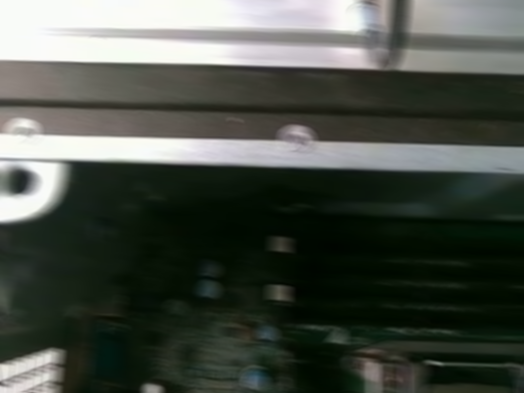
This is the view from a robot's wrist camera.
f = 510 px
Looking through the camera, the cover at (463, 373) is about 21.9 cm away.
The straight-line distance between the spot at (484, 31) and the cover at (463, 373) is 17.8 cm.
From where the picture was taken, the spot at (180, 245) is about 23.8 cm away.
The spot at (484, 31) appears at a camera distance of 26.8 cm.
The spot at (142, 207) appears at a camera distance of 19.0 cm.
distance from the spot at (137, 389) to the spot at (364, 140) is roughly 18.0 cm
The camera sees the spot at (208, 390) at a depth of 22.7 cm.
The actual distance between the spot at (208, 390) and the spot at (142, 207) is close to 9.1 cm.
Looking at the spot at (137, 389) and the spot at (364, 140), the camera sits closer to the spot at (364, 140).
